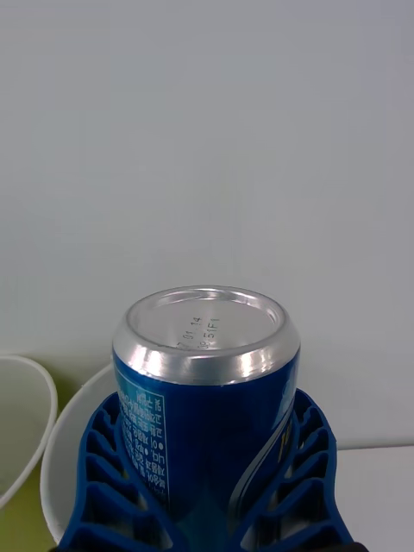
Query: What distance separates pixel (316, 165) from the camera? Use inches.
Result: approx. 10.0 inches
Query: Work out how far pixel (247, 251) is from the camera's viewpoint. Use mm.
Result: approx. 303 millimeters
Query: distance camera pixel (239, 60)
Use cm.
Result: approx. 21.7 centimeters
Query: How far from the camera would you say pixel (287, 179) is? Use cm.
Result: approx. 26.2 centimeters
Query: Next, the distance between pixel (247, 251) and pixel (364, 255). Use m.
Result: approx. 0.104 meters
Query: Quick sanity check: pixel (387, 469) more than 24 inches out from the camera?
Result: nope
